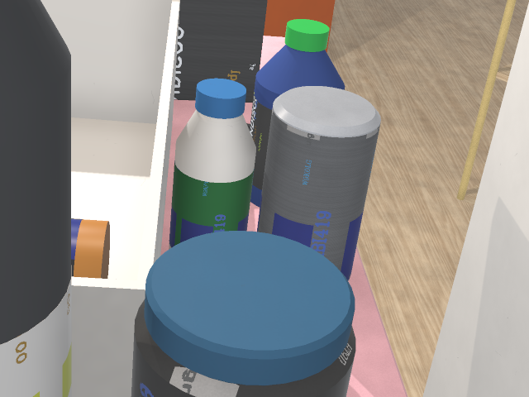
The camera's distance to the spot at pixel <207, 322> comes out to 28.9 centimeters.
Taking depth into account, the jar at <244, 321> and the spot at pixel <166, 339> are 2.6 centimeters apart.
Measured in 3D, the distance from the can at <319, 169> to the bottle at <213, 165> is 6.3 centimeters.
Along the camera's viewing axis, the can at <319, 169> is 51.4 centimeters out.
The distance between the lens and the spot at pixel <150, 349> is 30.1 centimeters.
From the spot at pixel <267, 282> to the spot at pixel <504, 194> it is 78.8 centimeters.
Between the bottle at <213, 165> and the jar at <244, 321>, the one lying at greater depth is the bottle.
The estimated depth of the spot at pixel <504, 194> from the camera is 104.6 centimeters.
